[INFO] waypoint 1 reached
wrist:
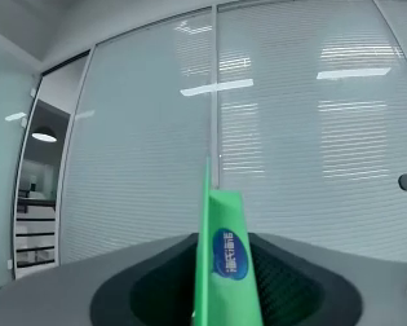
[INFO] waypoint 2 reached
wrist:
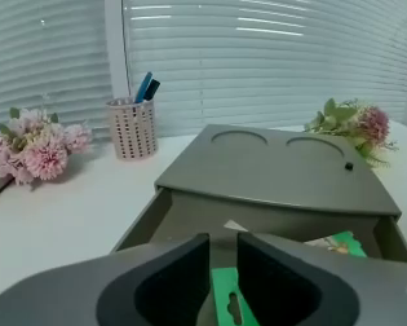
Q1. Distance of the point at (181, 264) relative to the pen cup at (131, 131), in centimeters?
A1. ~25.9 cm

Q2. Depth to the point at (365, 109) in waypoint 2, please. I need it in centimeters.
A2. ~26.1 cm

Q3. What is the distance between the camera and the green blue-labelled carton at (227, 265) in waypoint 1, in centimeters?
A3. ~8.8 cm

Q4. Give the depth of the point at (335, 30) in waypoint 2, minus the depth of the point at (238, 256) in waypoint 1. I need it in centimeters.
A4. 28.6 cm

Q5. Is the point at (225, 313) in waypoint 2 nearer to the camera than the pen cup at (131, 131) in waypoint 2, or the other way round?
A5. The point at (225, 313) in waypoint 2

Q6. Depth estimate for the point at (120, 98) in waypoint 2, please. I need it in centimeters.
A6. ~34.6 cm

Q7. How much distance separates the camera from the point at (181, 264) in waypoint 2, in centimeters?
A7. ~8.7 cm

